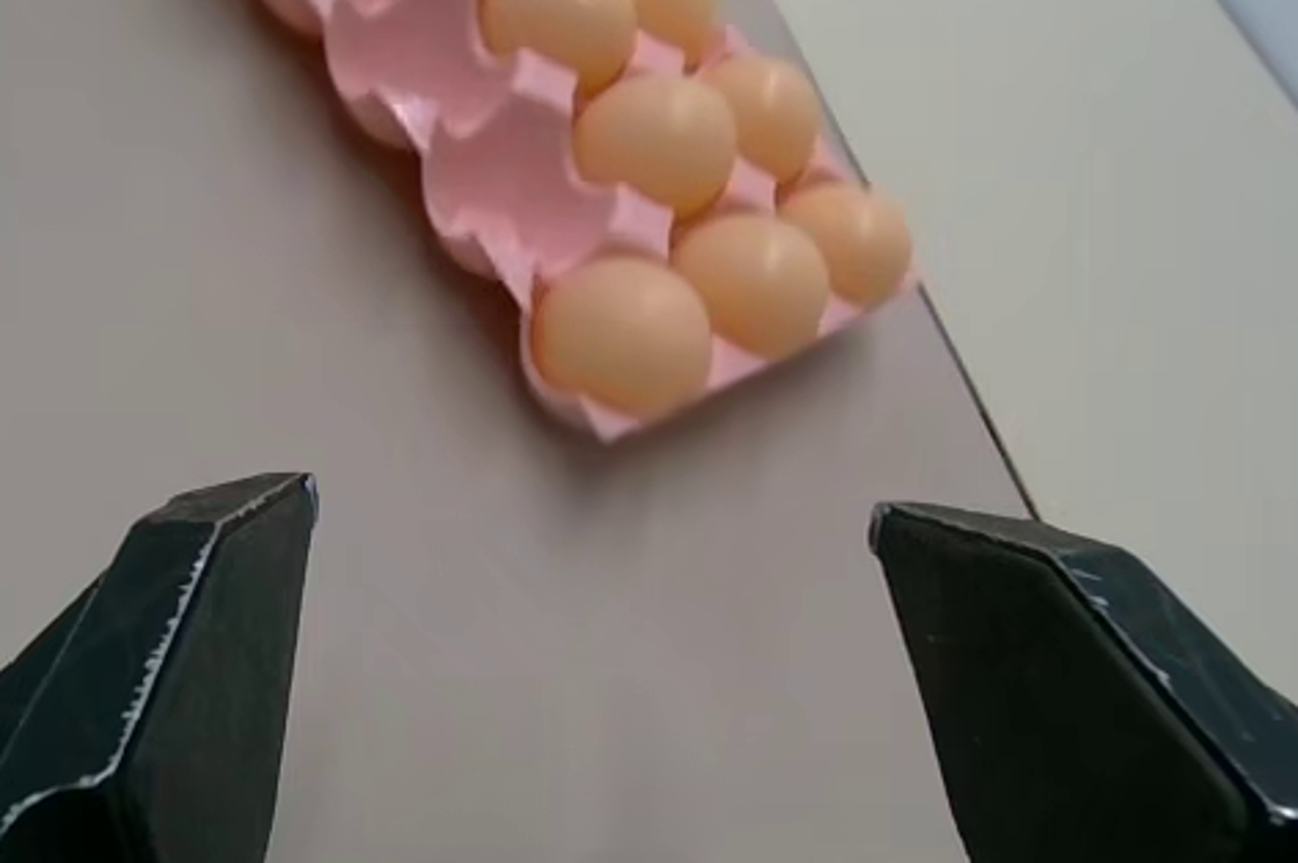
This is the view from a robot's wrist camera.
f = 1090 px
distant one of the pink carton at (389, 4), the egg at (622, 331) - the pink carton
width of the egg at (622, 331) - 4.0cm
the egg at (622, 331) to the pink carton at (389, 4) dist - 11.4cm
